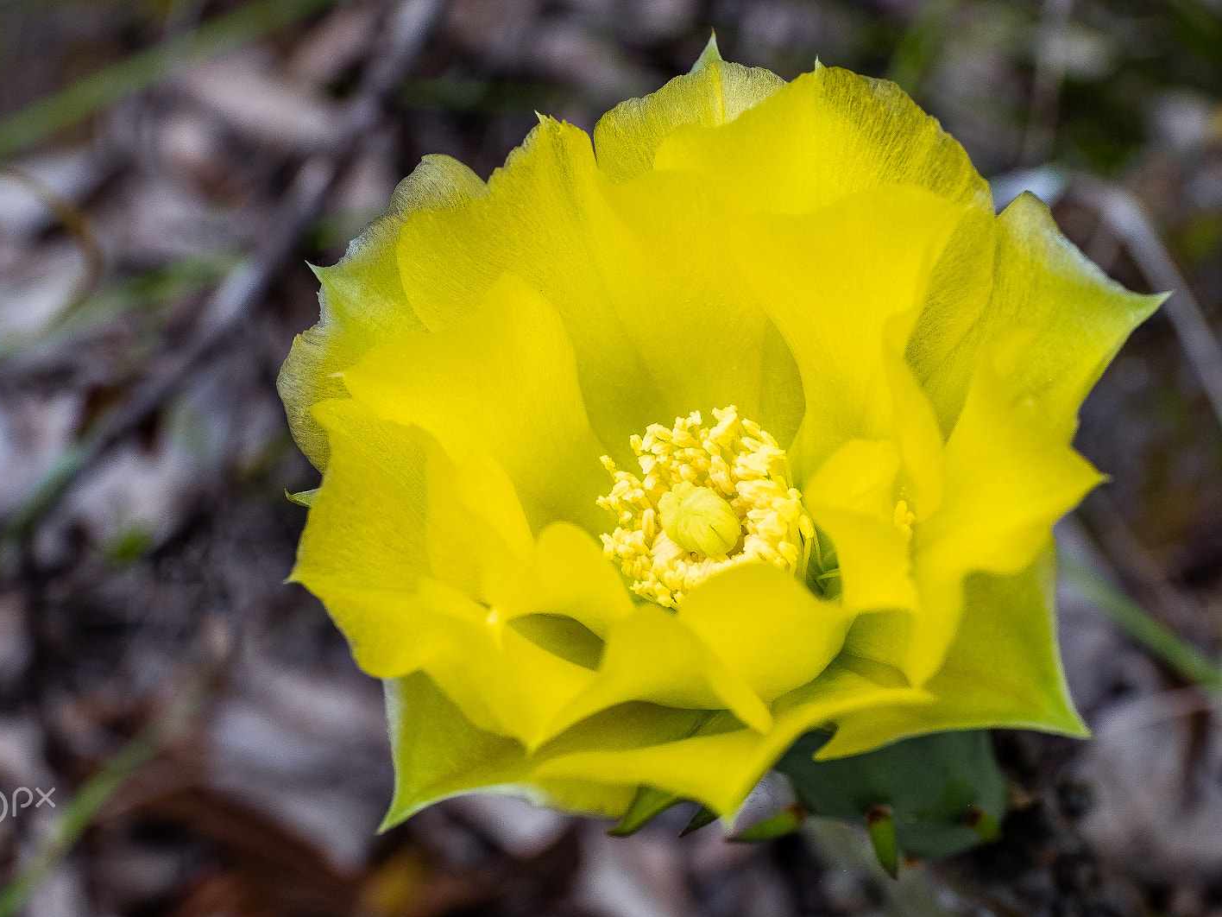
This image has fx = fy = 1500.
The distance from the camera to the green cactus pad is 13 cm.
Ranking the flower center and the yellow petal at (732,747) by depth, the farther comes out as the flower center.
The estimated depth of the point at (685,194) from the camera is 13 cm.
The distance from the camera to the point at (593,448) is 16 cm.
